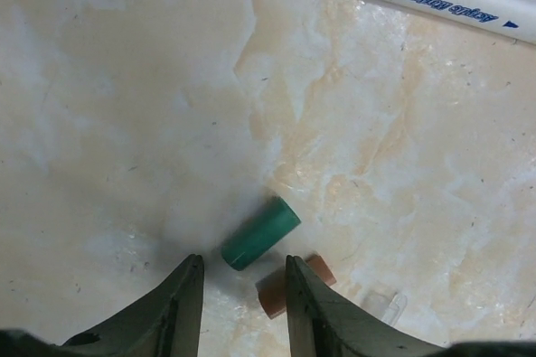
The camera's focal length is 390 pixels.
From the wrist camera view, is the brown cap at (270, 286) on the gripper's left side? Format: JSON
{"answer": false}
